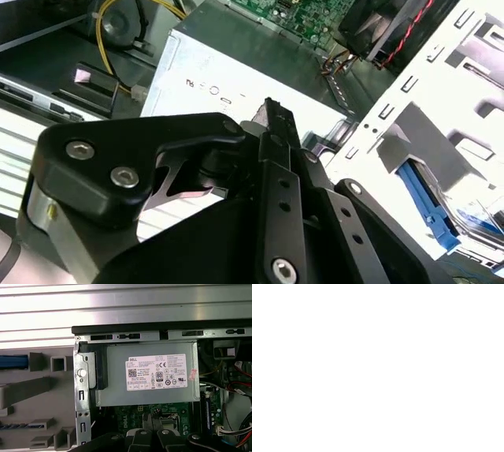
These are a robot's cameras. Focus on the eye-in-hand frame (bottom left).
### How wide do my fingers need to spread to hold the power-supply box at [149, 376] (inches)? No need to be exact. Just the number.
3

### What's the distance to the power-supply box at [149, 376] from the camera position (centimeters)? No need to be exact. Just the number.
22

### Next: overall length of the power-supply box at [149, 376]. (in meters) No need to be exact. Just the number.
0.11

